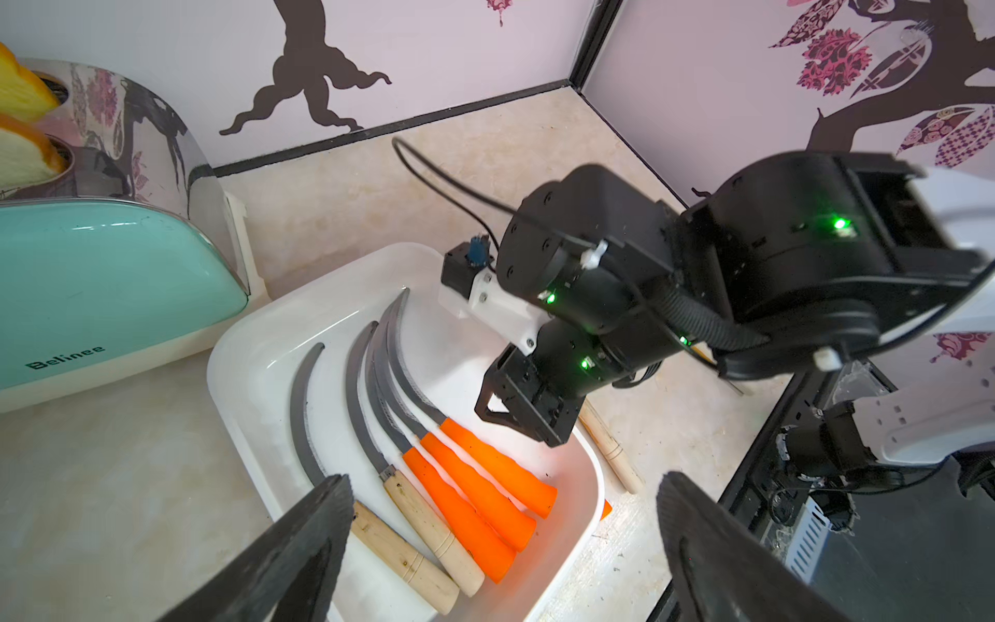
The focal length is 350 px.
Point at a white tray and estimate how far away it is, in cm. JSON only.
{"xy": [451, 348], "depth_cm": 43.5}
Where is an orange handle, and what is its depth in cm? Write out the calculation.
Pixel: (520, 482)
Endpoints: (440, 426), (552, 505)
Size in the image = sqrt((552 - 440)^2 + (505 - 426)^2) = 137 px
Actual size: about 14.4 cm
Distance = focal length * actual size / size in the image = 350 * 14.4 / 137 = 36.8 cm
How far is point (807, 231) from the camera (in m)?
0.142
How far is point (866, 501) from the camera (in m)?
0.508
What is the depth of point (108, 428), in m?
0.317
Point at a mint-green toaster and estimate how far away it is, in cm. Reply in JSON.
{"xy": [126, 257], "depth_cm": 24.9}
